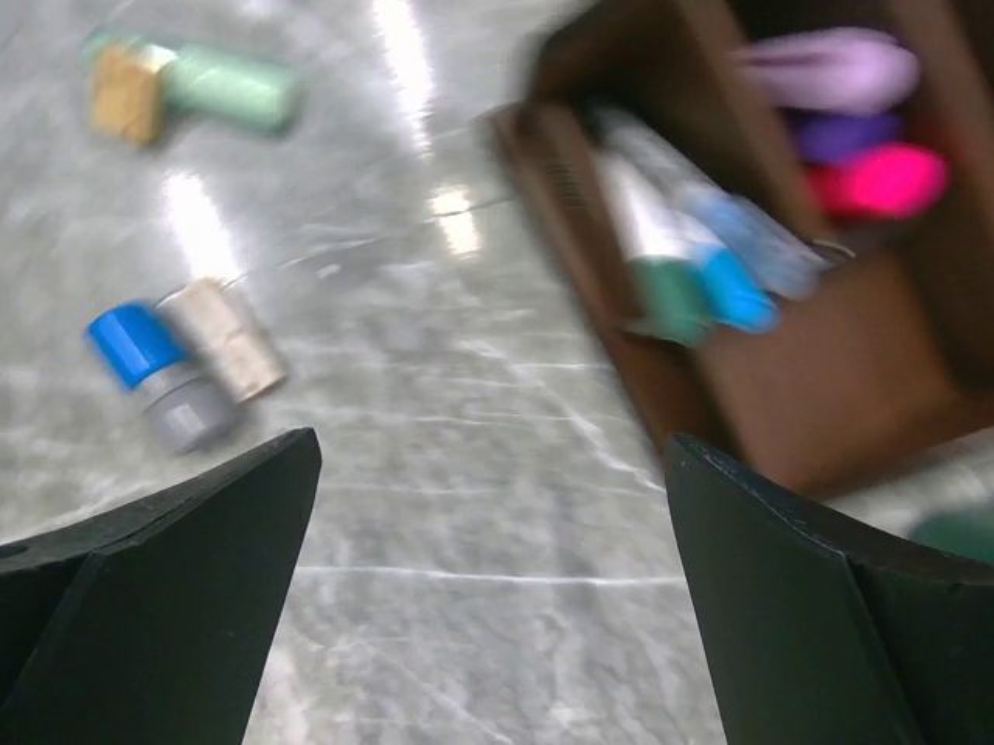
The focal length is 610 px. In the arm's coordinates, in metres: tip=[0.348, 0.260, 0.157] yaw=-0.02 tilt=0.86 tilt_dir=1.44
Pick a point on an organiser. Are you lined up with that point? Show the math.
Organiser: at (875, 368)
Spot straight below the gripper: (462, 401)
Offset right in the image ≈ 0.145 m
Offset up in the image ≈ 0.017 m
Image right, in the arm's axes = (cos(yaw), sin(yaw)) = (cos(-0.02), sin(-0.02)) = (1.000, -0.020)
Image up, in the arm's axes = (-sin(yaw), cos(yaw)) = (0.020, 1.000)
Move = offset right · image right + offset up · image up = 0.145 · (1.000, -0.020) + 0.017 · (0.020, 1.000) = (0.145, 0.014) m
Goal = tip + move = (0.348, 0.260) + (0.145, 0.014) = (0.493, 0.274) m
Length of the move = √(0.145² + 0.014²) = 0.146 m
Lined up (within 0.02 m)? 0.146 ≥ 0.02, so no
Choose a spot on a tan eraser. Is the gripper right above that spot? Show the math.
Tan eraser: at (126, 107)
Spot straight below the gripper: (462, 401)
Offset right in the image ≈ -0.140 m
Offset up in the image ≈ 0.124 m
Image right, in the arm's axes = (cos(yaw), sin(yaw)) = (cos(-0.02), sin(-0.02)) = (1.000, -0.020)
Image up, in the arm's axes = (-sin(yaw), cos(yaw)) = (0.020, 1.000)
Move = offset right · image right + offset up · image up = -0.140 · (1.000, -0.020) + 0.124 · (0.020, 1.000) = (-0.138, 0.127) m
Goal = tip + move = (0.348, 0.260) + (-0.138, 0.127) = (0.210, 0.387) m
Length of the move = √((-0.138)² + 0.127²) = 0.188 m
Lined up (within 0.02 m)? 0.188 ≥ 0.02, so no
